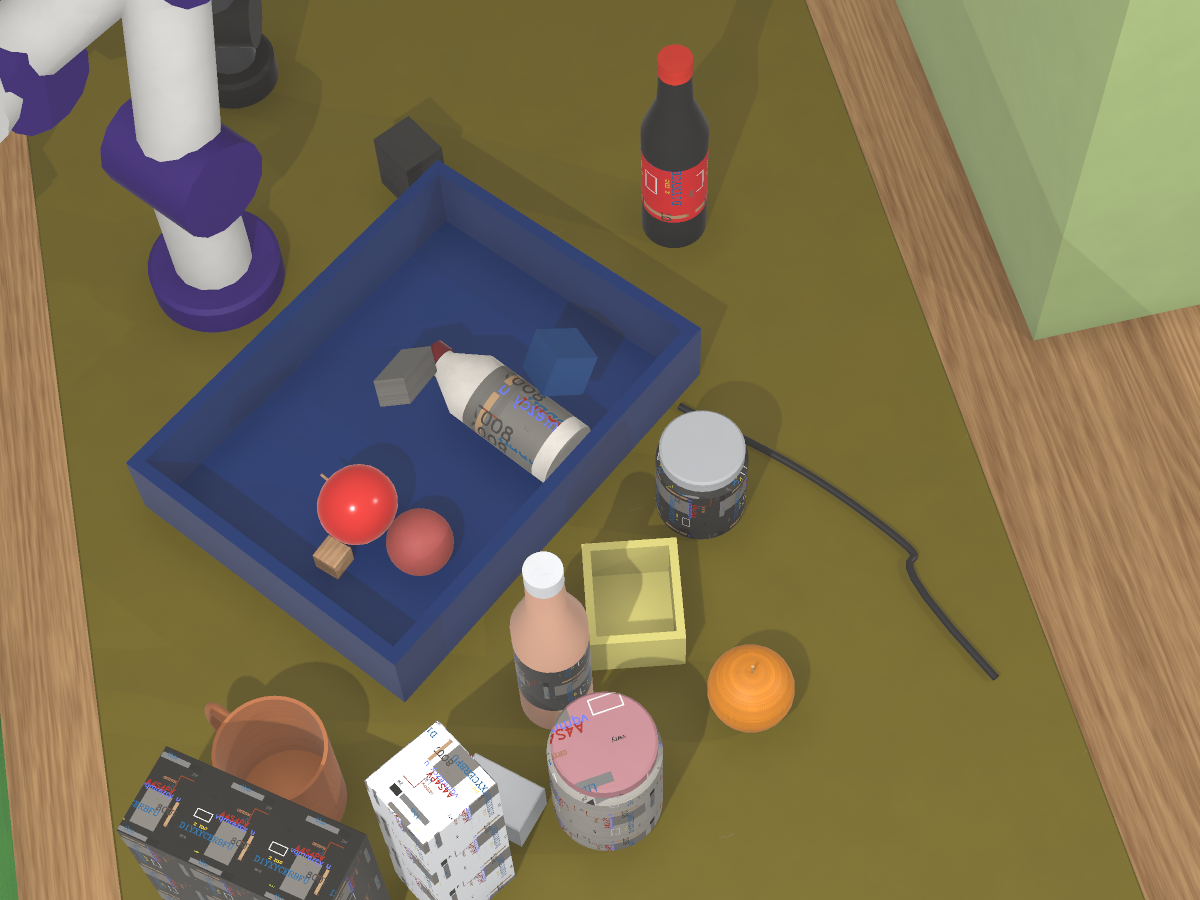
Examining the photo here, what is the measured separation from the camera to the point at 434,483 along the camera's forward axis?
1.807 m

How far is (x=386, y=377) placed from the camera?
1.736 m

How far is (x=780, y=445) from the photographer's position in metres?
1.820

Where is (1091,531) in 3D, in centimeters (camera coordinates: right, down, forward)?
(60.9, 10.1, 257.9)

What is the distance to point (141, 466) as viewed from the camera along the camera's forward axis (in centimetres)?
174.0

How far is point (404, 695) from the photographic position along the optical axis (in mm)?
1699

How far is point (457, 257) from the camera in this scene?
6.317ft

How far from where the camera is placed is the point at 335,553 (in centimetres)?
175.0

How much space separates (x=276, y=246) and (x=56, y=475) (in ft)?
2.902

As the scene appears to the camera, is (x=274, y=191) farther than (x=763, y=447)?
Yes

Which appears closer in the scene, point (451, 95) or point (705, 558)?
point (705, 558)

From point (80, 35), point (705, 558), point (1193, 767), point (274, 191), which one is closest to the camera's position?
point (80, 35)

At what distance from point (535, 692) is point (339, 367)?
398mm

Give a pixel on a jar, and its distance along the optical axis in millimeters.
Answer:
(701, 475), 1696 millimeters

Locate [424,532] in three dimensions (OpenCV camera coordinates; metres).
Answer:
(-0.145, 0.068, 1.721)

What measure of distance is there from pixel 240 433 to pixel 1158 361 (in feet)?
4.446

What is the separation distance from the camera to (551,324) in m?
1.886
